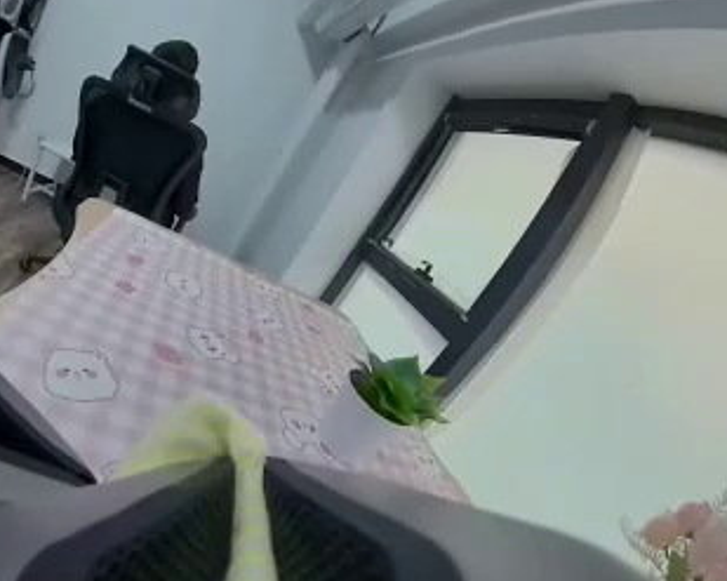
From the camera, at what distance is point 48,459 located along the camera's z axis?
0.297ft

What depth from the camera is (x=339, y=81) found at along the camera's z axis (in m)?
2.17

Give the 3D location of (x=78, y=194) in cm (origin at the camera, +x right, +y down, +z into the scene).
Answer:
(-114.6, -41.7, 112.2)

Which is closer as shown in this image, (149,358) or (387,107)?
(149,358)

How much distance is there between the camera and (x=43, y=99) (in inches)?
69.11

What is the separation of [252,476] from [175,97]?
134.7cm

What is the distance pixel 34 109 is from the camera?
174.9cm

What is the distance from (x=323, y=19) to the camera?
209.5 cm

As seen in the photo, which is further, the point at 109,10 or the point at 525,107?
the point at 109,10

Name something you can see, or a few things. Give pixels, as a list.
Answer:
- pale yellow cloth (241,561)

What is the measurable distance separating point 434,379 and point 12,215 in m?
2.57

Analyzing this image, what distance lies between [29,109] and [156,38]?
3.806ft

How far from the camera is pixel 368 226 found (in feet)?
6.41

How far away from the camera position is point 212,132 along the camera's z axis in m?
2.35

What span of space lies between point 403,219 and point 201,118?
168.2 cm

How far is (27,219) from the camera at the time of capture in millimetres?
1577

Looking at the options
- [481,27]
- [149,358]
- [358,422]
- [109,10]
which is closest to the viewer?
[149,358]

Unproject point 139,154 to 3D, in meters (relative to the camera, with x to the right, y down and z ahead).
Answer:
(-0.817, -0.535, 1.111)
